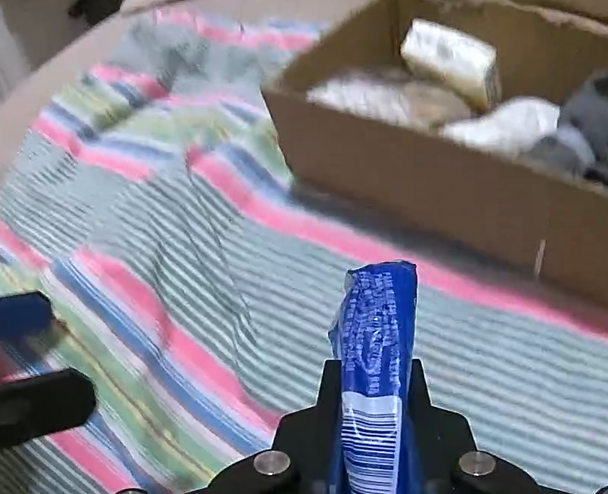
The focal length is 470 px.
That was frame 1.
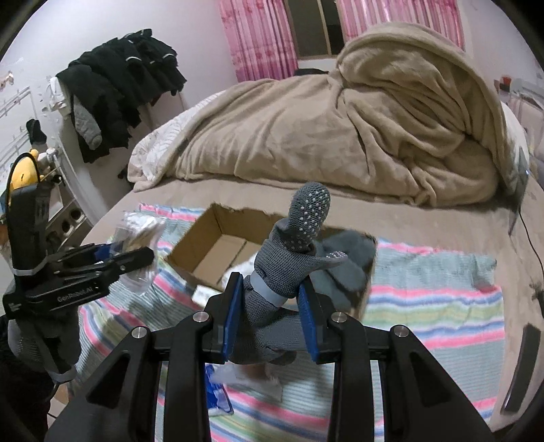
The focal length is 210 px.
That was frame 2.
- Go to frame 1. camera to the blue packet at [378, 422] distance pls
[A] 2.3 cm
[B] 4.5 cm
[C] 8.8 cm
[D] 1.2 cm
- [C] 8.8 cm
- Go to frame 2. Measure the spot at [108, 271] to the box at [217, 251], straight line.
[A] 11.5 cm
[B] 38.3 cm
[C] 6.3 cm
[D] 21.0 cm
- [D] 21.0 cm
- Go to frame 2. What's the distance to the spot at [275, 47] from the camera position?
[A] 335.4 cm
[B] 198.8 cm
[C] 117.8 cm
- [B] 198.8 cm
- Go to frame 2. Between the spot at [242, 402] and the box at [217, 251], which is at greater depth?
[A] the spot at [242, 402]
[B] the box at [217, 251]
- [B] the box at [217, 251]
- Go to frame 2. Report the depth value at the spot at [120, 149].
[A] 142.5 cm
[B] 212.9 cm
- [A] 142.5 cm
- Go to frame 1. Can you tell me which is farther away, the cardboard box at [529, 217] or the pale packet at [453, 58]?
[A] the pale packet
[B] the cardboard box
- [A] the pale packet
